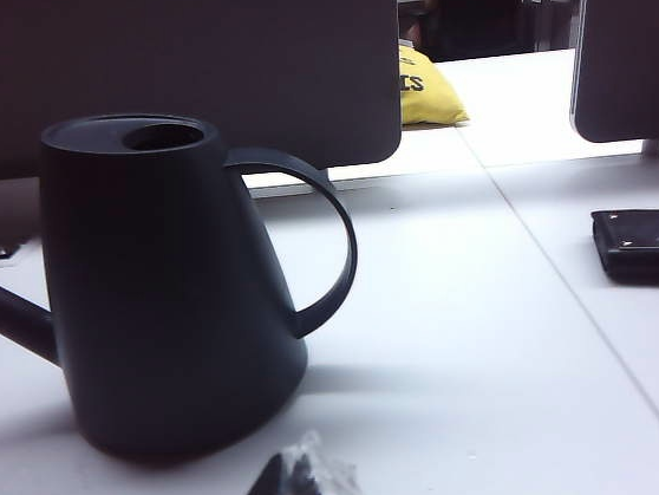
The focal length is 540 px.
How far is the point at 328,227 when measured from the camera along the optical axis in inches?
22.03

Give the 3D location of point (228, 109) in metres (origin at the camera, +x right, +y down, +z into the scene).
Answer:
(-0.115, -0.157, 0.615)

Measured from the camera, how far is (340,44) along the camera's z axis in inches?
22.82

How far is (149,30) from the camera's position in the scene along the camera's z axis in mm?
576

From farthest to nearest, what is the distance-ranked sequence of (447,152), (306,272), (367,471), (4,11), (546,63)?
(546,63)
(447,152)
(4,11)
(306,272)
(367,471)

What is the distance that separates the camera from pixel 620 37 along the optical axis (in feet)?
1.880

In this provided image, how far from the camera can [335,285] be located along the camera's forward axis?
0.342 metres

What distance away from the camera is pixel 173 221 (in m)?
0.261

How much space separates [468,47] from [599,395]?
9.781 feet

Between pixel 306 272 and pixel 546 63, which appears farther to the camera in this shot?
pixel 546 63

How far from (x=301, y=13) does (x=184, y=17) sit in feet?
0.401

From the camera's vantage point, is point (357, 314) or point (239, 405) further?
point (357, 314)

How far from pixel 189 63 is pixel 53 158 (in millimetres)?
374

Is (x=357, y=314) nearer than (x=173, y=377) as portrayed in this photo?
No

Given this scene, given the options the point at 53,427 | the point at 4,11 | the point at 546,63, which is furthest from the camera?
the point at 546,63

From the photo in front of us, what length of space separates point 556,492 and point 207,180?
9.05 inches

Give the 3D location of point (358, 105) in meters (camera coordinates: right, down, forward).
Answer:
(0.033, -0.161, 0.611)

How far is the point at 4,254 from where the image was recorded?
0.575 metres

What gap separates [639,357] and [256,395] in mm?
240

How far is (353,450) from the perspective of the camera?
295 mm

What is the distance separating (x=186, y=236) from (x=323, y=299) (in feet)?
0.360

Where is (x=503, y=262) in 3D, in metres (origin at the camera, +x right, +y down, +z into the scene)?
(0.150, 0.013, 0.458)

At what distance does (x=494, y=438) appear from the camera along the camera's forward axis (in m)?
0.293
